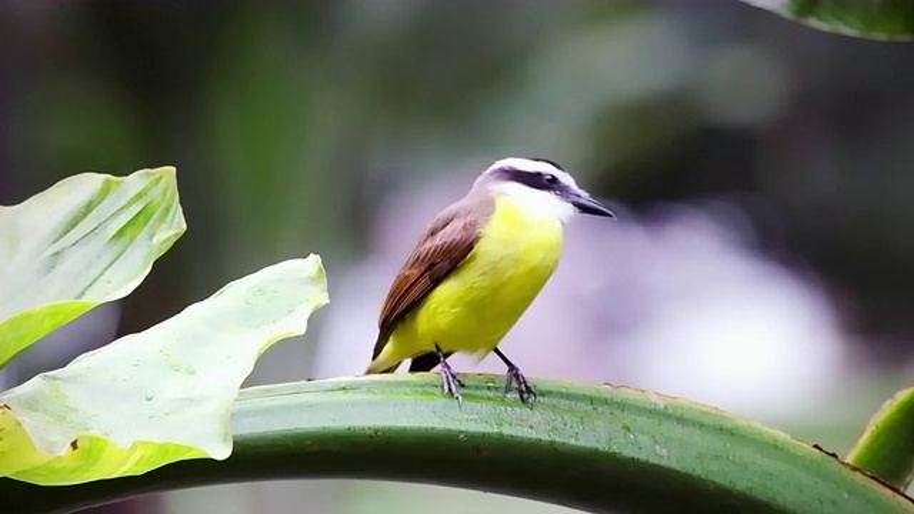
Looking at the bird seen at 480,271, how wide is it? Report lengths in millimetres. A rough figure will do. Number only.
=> 62
